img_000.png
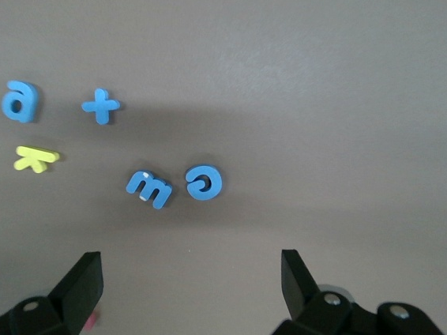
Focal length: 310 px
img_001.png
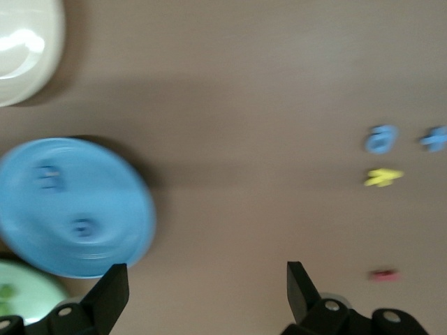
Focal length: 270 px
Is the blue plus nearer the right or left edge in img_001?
right
